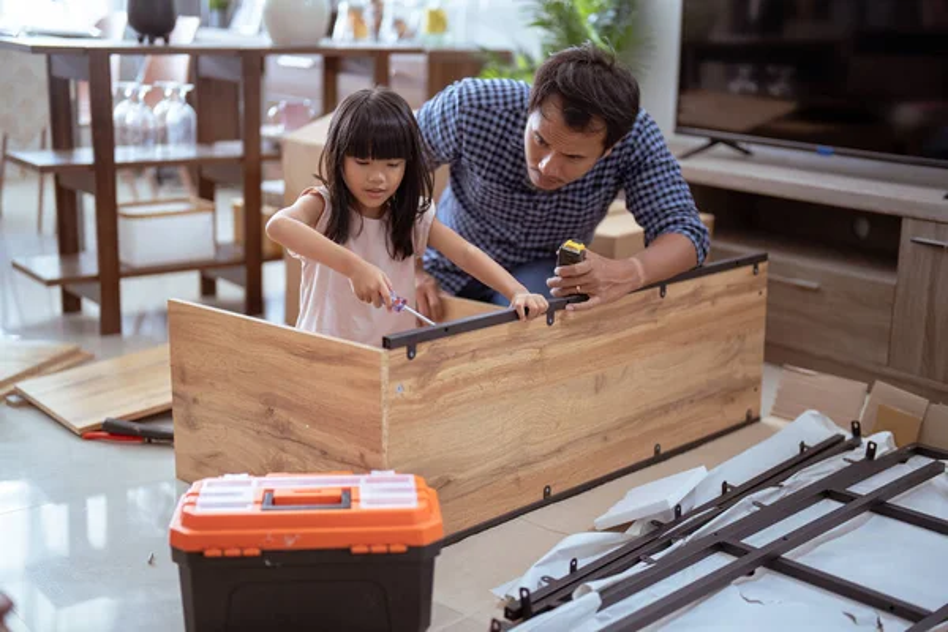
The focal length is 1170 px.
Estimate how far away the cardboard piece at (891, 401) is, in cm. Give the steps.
Opposite edges: (862, 407), (928, 407)
True size ≈ 14.3 cm
Apparent size = 928 - 862 = 66 px
Depth = focal length * true size / apparent size = 1170 * 14.3 / 66 = 253.5 cm
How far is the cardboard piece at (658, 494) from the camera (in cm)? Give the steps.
Opposite edges: (594, 519), (700, 483)
True size ≈ 19.7 cm
Apparent size = sqrt((700 - 594)^2 + (519 - 483)^2) = 112 px
Depth = focal length * true size / apparent size = 1170 * 19.7 / 112 = 205.8 cm
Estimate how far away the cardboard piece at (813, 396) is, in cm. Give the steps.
Opposite edges: (775, 390), (862, 409)
True size ≈ 20.4 cm
Apparent size = sqrt((862 - 775)^2 + (409 - 390)^2) = 89 px
Depth = focal length * true size / apparent size = 1170 * 20.4 / 89 = 268.2 cm
